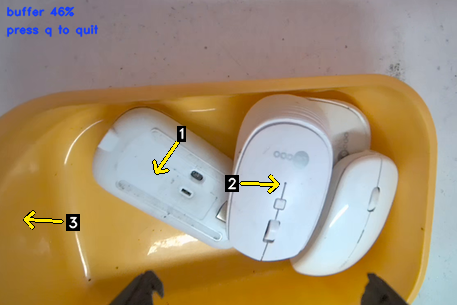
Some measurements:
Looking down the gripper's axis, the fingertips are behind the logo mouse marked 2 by 7 centimeters.
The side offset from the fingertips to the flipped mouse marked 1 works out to 6 centimeters to the left.
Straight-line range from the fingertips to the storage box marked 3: 14 centimeters.
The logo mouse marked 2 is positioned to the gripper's right.
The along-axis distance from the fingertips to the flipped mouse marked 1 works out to 7 centimeters.
